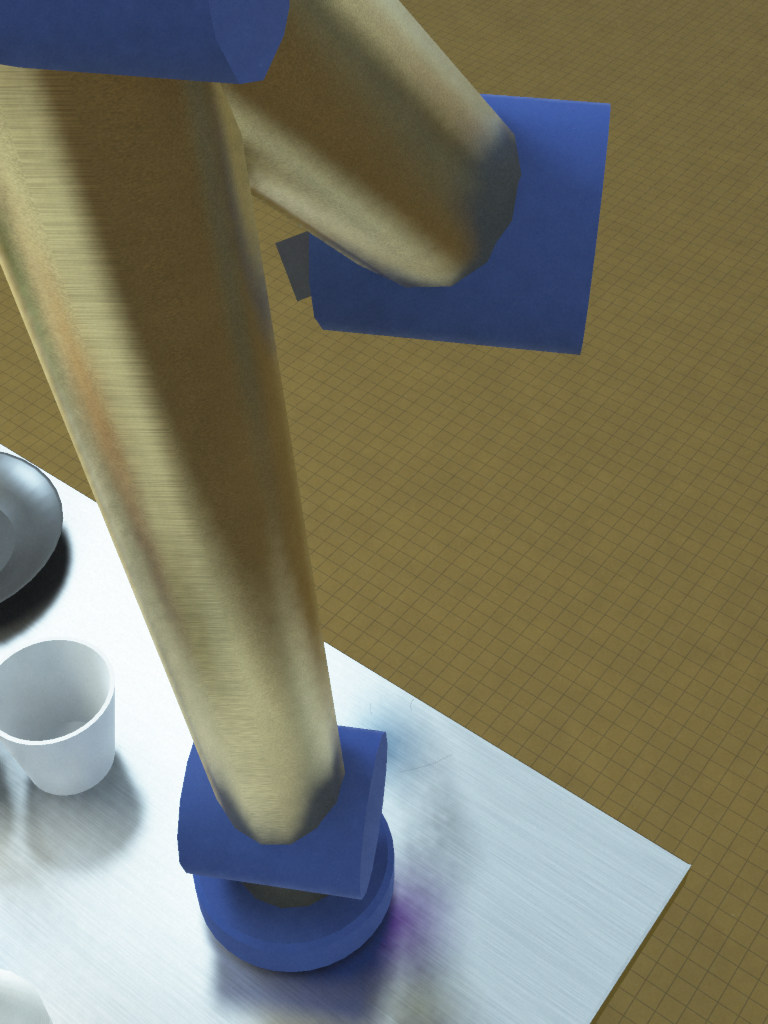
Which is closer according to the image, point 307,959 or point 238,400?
point 238,400

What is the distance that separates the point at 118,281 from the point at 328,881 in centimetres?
47.5

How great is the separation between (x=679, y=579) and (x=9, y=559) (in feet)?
4.39

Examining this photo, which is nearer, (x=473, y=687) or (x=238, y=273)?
(x=238, y=273)

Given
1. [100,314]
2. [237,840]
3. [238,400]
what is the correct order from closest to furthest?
[100,314] → [238,400] → [237,840]

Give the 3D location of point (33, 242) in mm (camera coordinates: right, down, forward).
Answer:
(-91, -70, 332)

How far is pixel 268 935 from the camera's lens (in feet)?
2.53

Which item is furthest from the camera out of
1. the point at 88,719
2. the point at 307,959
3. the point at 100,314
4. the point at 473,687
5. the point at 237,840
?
the point at 473,687

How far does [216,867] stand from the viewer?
735 mm

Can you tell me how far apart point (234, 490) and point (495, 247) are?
133mm

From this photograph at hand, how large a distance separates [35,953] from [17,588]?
28.9 centimetres

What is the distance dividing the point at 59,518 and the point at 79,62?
78.6cm

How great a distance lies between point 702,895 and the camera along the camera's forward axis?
171.5 centimetres

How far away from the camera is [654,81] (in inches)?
128.27

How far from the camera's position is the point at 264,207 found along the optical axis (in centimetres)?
287.0

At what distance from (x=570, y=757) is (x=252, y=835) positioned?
1.22 m

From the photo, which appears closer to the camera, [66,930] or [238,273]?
[238,273]

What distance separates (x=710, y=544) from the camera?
7.069 ft

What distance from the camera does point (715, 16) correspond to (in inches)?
138.10

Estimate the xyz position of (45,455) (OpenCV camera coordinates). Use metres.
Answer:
(-0.616, -0.103, 2.316)

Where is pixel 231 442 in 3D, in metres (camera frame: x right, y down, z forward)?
(-0.049, -0.023, 0.412)

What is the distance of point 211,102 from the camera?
317mm

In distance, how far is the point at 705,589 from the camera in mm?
2086
